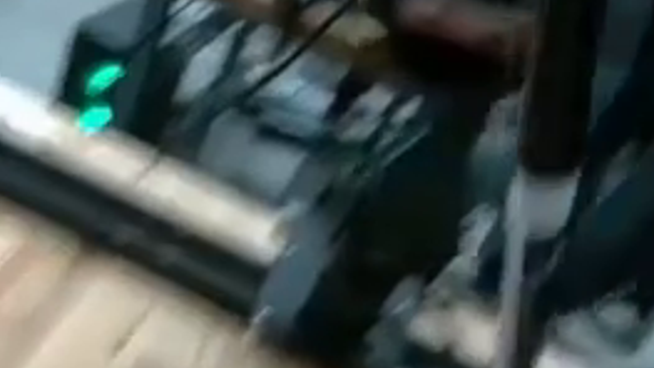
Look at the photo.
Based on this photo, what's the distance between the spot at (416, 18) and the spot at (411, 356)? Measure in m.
0.413 m
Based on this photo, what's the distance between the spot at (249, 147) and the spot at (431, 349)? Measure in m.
1.953 m
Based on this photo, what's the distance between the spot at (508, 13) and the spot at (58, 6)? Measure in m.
3.382 m
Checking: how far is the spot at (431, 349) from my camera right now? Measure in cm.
64.8 cm
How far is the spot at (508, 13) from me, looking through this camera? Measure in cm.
24.9 cm
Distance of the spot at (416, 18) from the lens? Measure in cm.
26.1 cm
